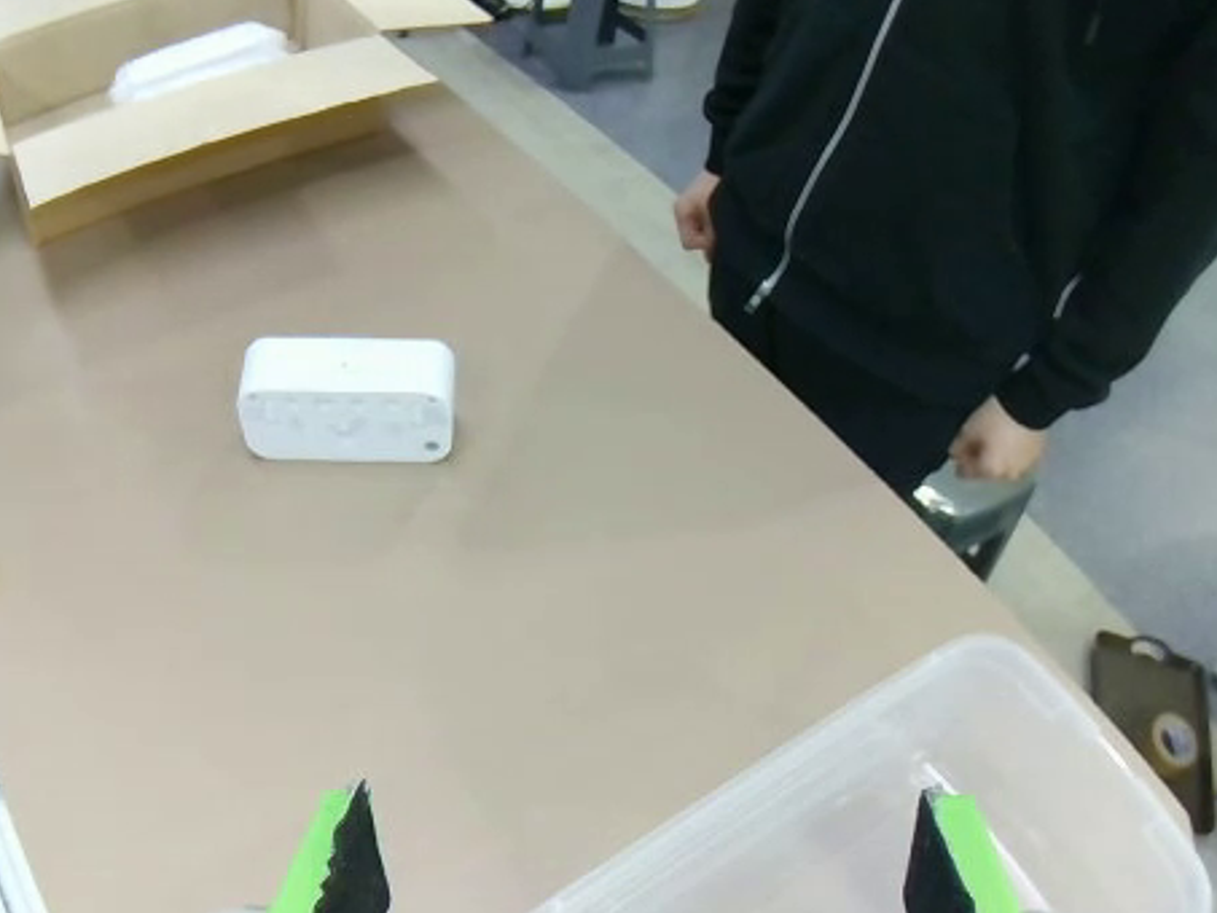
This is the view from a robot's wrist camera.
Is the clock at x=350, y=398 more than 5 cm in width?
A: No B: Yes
B
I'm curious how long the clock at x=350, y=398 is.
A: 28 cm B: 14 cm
B
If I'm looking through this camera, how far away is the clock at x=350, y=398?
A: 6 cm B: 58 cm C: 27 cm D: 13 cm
B
